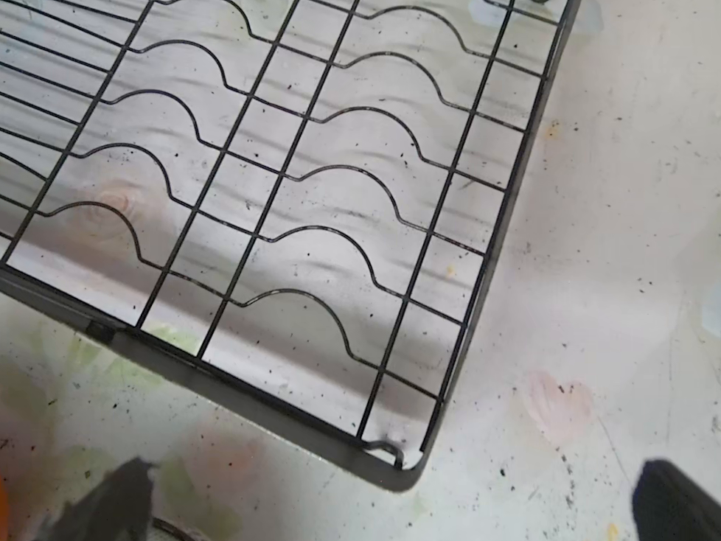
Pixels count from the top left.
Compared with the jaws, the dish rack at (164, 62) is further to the left in the image.
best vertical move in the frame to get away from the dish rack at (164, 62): down
